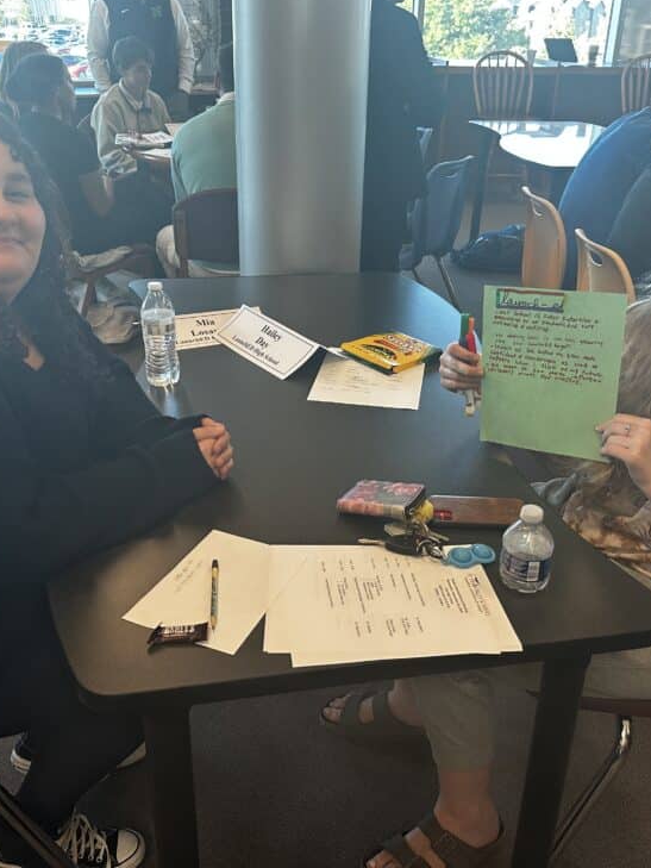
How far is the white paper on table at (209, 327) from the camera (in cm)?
186.6
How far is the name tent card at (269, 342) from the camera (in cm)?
176.8
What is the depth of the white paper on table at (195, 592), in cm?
100.4
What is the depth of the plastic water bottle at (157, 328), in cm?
166.2
